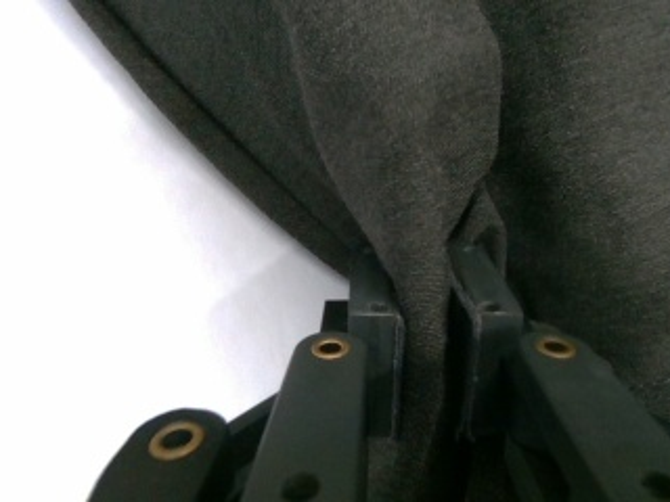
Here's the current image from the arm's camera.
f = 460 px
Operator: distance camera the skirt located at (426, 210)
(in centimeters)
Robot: Roughly 8.2 cm
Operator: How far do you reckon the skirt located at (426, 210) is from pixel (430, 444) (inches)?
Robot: Roughly 1.7 in
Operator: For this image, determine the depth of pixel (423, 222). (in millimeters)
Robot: Roughly 82 mm
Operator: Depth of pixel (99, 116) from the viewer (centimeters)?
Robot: Roughly 16.0 cm
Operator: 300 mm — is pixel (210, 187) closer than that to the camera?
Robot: Yes
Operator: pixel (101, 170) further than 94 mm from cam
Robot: Yes
